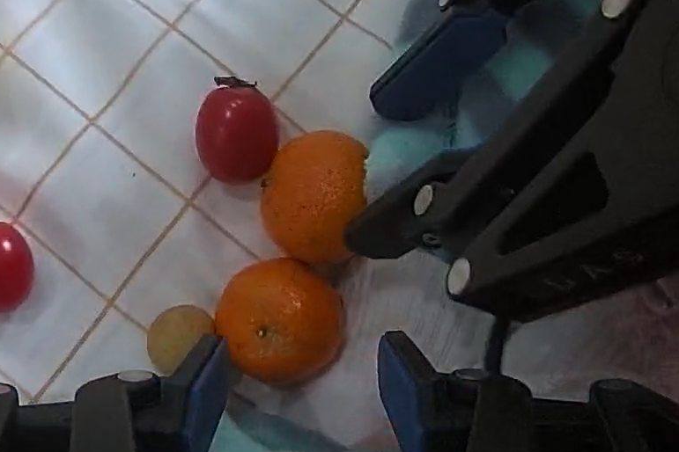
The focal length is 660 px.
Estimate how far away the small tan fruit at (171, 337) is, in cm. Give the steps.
Real size: about 2.6 cm
Opposite edges: (150, 359), (202, 309)
Size in the image = sqrt((202 - 150)^2 + (359 - 309)^2) = 72 px
Distance = focal length * real size / size in the image = 660 * 2.6 / 72 = 23.8 cm
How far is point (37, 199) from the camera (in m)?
0.24
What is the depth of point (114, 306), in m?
0.23
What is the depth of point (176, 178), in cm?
24.3
